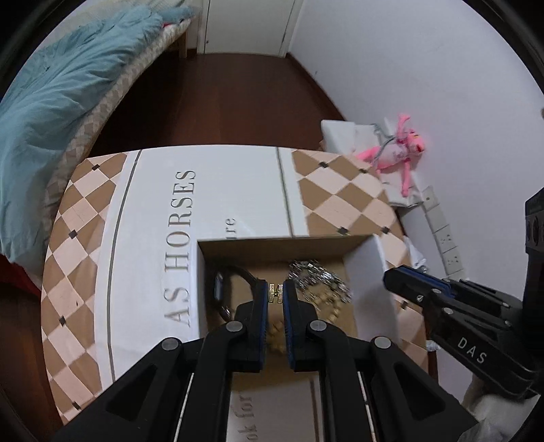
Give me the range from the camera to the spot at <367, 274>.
Approximately 209 mm.
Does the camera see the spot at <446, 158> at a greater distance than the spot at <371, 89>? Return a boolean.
false
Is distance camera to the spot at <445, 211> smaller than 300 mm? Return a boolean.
false
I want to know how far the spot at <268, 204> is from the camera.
Maybe 271 mm.
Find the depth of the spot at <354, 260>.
The depth is 231 mm.
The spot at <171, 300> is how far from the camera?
The camera is 195 mm from the spot at <171, 300>.
